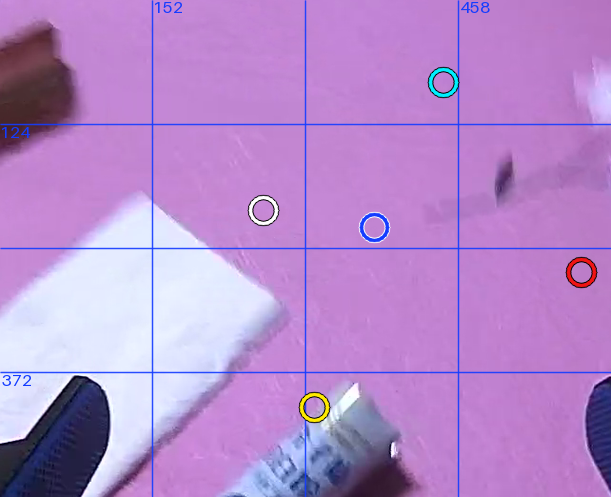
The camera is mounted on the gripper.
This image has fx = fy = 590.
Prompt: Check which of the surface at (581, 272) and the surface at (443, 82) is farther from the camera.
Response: The surface at (443, 82)

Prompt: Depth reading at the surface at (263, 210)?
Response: About 23.1 centimeters

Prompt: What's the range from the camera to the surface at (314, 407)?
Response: About 18.0 centimeters

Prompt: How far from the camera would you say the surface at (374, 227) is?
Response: About 21.9 centimeters

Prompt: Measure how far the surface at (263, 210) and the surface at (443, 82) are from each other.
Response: About 10.9 centimeters

